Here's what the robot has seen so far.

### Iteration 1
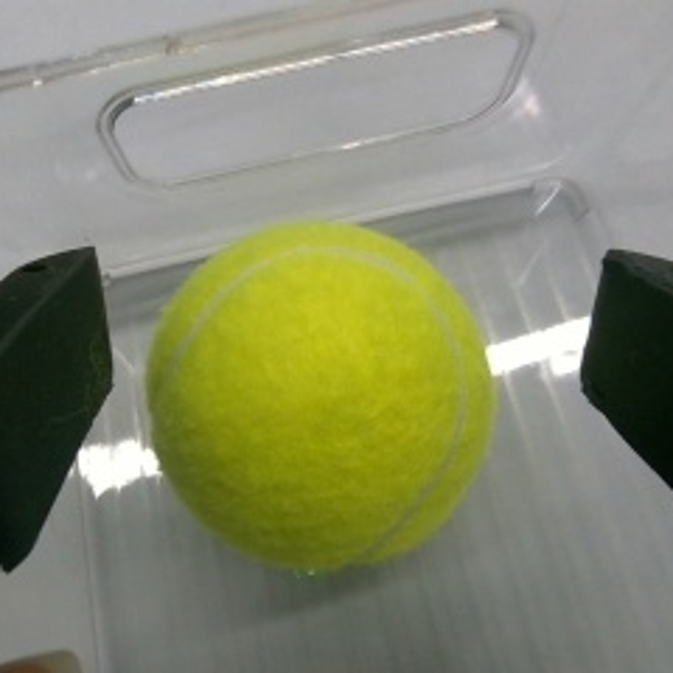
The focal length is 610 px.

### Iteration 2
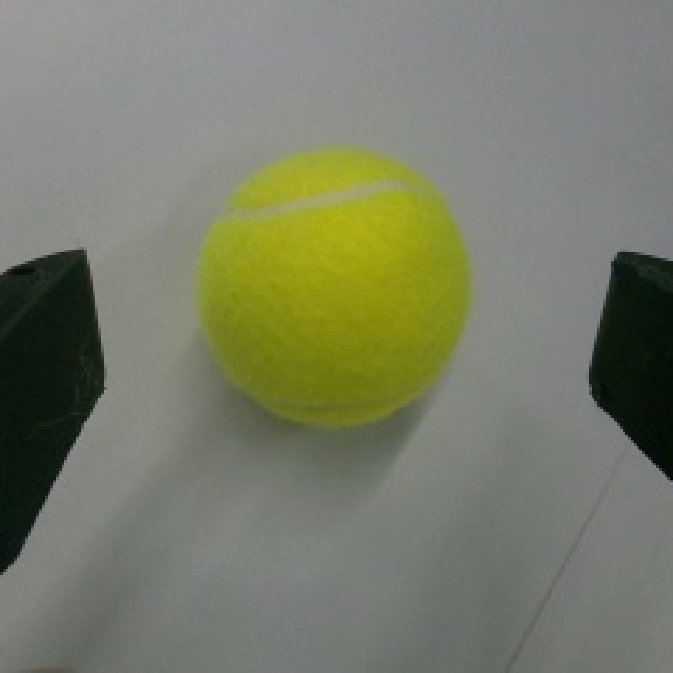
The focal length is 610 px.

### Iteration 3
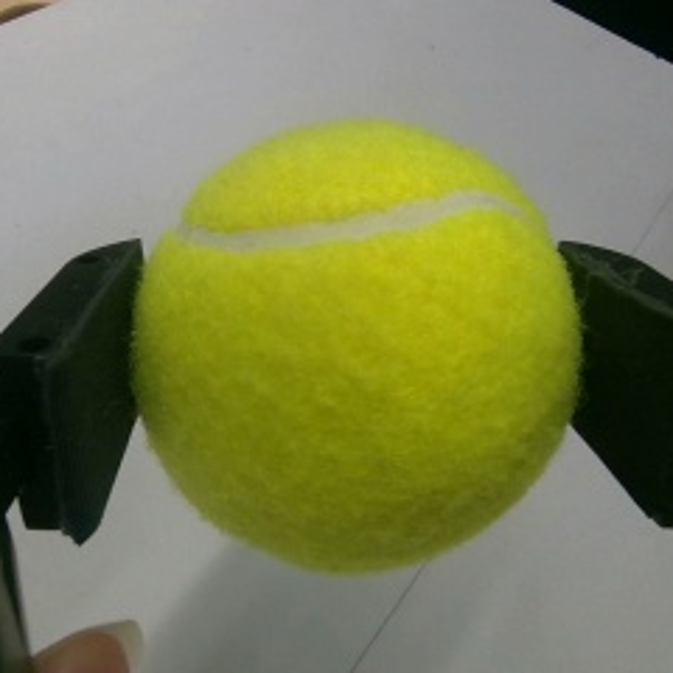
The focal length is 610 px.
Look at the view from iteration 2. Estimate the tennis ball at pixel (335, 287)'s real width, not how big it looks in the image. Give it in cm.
6.2 centimetres
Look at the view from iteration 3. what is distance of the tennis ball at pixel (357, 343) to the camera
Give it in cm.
7.5 centimetres
